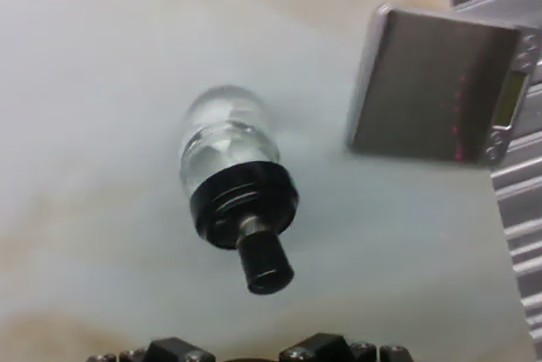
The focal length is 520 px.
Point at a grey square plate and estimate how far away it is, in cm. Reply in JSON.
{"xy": [437, 85], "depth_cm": 38.6}
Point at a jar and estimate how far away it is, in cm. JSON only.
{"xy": [219, 133], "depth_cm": 31.5}
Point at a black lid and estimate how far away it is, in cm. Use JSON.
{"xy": [243, 207], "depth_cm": 29.4}
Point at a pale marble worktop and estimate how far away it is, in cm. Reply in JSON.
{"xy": [33, 166], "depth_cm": 40.9}
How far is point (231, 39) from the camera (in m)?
0.378
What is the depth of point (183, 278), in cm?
45.7
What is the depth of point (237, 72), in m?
0.389
